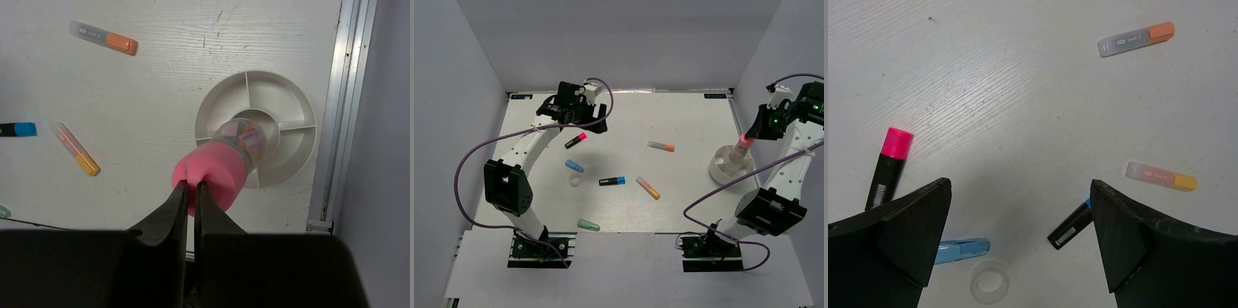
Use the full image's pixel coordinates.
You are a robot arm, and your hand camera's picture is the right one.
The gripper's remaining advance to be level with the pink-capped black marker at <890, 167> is 9.2 centimetres.
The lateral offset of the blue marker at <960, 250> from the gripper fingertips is 8.1 centimetres left.
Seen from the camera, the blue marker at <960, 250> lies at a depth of 31.9 centimetres.
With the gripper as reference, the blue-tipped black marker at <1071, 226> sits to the right.
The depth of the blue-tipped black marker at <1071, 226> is 34.8 centimetres.
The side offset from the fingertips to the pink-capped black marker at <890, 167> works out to 15.6 centimetres left.
